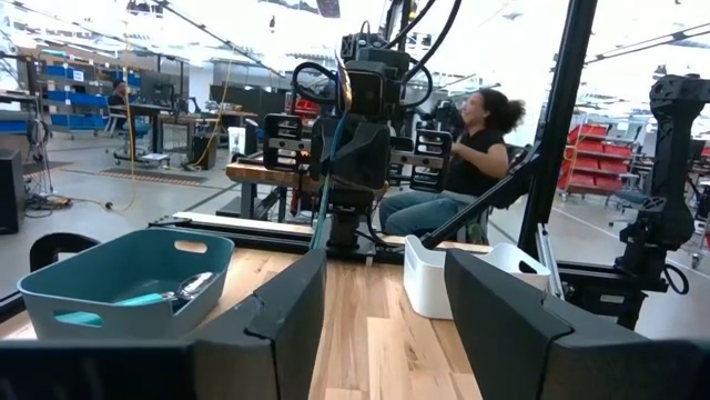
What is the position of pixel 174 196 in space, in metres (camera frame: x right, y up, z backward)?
(-2.062, 0.077, -4.042)

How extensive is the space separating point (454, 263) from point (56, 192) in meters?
4.613

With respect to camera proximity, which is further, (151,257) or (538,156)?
(538,156)

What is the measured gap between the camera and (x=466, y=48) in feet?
14.307

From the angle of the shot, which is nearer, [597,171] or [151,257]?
[151,257]

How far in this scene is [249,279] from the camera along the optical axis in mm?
564

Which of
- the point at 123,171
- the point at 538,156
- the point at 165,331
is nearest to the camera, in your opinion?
the point at 165,331

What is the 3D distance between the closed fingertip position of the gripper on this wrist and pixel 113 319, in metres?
0.314

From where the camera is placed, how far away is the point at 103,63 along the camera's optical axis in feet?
15.962

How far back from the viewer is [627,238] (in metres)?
0.711

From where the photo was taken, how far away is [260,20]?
4.682 metres

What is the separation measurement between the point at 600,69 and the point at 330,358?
5.297 m

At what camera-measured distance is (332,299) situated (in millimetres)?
533

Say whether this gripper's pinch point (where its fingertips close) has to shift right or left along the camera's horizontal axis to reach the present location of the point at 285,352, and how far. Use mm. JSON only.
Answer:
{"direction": "left", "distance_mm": 23}

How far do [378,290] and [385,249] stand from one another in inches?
5.79

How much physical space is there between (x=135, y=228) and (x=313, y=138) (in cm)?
325.3

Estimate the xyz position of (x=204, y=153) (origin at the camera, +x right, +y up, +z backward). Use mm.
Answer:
(-2218, 713, -5211)

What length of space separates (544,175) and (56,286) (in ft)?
2.382

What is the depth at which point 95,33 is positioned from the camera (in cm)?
467.0

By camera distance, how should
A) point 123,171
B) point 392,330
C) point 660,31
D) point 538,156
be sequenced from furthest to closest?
point 123,171, point 660,31, point 538,156, point 392,330

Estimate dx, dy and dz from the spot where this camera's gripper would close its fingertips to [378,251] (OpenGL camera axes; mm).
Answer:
(32, -76, -592)

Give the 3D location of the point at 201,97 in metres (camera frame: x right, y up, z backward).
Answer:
(-2.225, 1.507, -5.105)

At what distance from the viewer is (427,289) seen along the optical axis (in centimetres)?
49.5

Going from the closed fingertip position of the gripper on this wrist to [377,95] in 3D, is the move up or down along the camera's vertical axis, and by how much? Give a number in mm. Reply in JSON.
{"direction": "up", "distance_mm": 123}

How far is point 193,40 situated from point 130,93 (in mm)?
1192

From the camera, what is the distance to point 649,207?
66.4 cm
